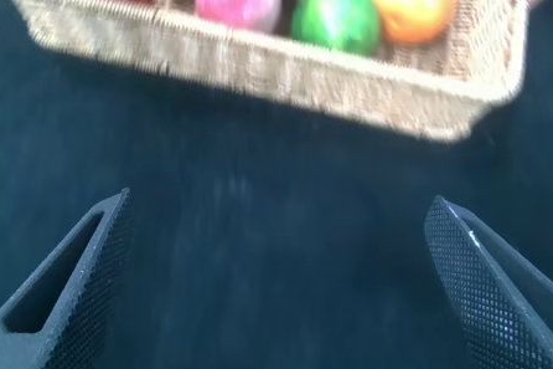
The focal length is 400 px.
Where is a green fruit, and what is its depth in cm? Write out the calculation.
Pixel: (334, 24)
Edge pixels: (291, 27), (381, 27)
Apparent span = 381 - 291 = 90 px
Physical span ≈ 7.0 cm
Depth = focal length × physical span / apparent span = 400 × 7.0 / 90 = 31.1 cm
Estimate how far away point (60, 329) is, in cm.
7.9
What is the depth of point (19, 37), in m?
0.353
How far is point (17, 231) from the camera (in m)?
0.308
